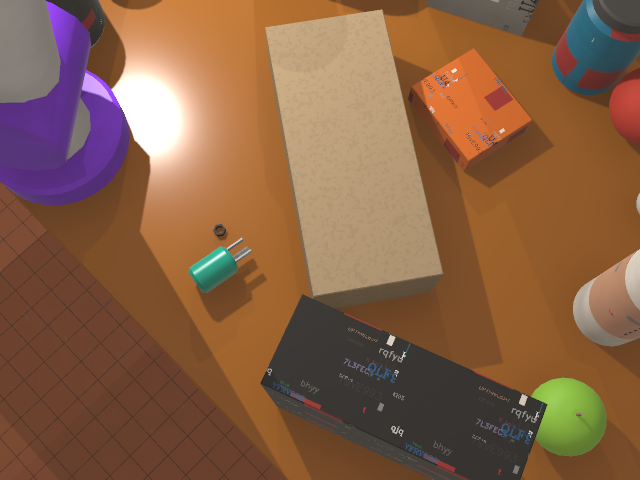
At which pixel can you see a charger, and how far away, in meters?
(217, 267), 0.631 meters

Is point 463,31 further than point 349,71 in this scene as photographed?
Yes

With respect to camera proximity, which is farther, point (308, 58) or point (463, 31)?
point (463, 31)

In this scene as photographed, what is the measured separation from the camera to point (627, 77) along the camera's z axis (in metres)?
0.667

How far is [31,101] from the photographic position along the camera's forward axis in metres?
0.548

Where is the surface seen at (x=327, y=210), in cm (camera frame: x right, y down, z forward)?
(0.6, -2.4, 61.0)

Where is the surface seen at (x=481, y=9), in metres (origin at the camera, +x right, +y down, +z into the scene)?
(0.153, -0.219, 0.714)

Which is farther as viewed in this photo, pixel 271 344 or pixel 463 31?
pixel 463 31

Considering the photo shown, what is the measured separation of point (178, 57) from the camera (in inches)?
28.46

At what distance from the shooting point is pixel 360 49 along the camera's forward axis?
65.1 cm

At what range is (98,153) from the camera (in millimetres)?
657

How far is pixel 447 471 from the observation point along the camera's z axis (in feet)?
1.413

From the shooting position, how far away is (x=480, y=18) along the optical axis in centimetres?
72.8

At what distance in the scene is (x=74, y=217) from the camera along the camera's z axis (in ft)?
2.222

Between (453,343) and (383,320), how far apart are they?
0.063m

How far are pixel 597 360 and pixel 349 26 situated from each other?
0.359m

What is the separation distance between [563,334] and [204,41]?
430 mm

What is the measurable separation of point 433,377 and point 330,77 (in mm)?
306
